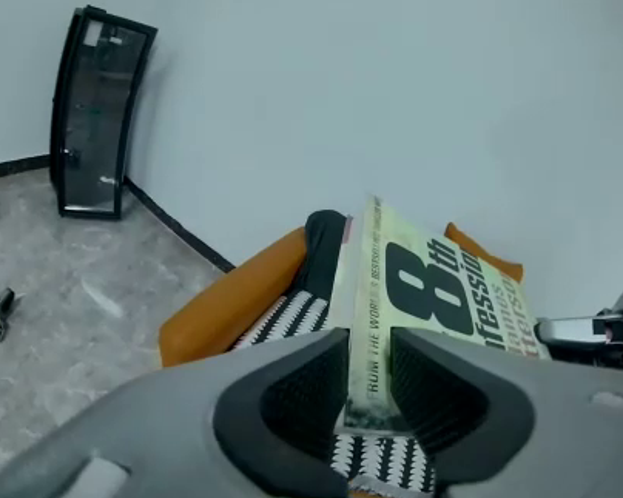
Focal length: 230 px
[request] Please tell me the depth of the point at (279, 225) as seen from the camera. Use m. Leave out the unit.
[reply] 1.030
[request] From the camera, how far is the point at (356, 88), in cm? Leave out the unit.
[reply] 70.2
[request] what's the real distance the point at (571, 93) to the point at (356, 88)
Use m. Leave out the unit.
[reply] 0.799
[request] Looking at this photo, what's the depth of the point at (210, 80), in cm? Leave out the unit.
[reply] 91.5
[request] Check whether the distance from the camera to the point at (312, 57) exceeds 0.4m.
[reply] Yes
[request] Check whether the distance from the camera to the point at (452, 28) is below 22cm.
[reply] No
